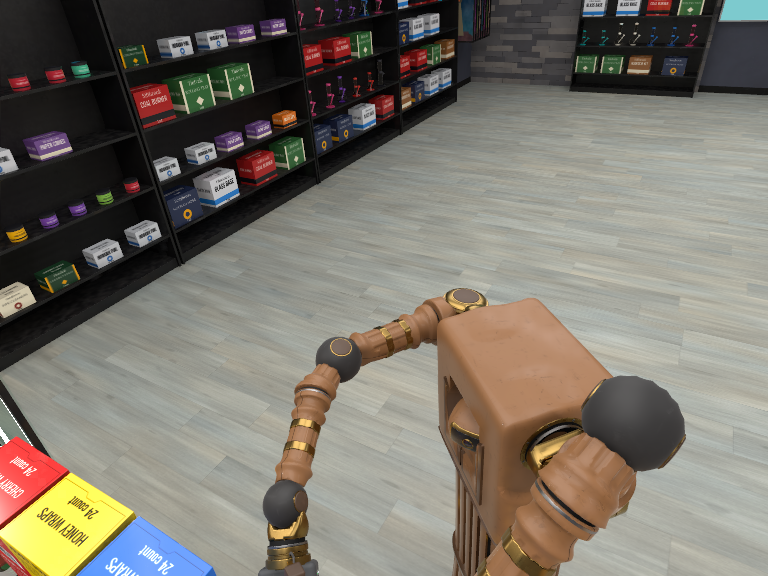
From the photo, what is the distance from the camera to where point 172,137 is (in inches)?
164.23

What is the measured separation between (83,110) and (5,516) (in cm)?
351.6

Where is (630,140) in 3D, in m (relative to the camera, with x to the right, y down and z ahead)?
(2.990, -1.789, 6.084)

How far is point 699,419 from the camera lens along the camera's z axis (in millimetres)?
2490

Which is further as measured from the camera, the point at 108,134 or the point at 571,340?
the point at 108,134

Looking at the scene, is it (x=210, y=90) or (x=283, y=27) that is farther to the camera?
(x=283, y=27)

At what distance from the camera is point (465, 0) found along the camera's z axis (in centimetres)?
745.1

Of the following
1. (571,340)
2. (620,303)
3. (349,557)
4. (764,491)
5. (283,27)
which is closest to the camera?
(571,340)

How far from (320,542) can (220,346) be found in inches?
60.46

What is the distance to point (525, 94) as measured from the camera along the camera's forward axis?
329.33 inches

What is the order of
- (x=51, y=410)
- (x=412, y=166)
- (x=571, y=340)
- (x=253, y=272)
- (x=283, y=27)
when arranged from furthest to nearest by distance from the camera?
(x=412, y=166) → (x=283, y=27) → (x=253, y=272) → (x=51, y=410) → (x=571, y=340)

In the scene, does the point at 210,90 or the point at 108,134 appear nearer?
the point at 108,134

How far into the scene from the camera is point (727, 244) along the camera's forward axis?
3.889 meters

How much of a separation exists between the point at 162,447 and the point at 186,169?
2339 millimetres

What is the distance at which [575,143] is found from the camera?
611.5 centimetres

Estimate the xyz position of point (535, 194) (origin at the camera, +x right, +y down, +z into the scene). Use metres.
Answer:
(1.483, -0.915, 4.909)

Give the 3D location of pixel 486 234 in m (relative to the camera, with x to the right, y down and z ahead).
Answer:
(0.873, -0.456, 4.271)

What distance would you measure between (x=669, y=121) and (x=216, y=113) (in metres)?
5.724

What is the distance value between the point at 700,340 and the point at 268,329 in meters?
2.670

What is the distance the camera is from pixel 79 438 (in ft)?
8.637

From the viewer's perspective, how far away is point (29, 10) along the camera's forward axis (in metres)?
3.099

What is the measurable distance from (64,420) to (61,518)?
7.820ft

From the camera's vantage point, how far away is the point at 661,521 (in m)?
2.064
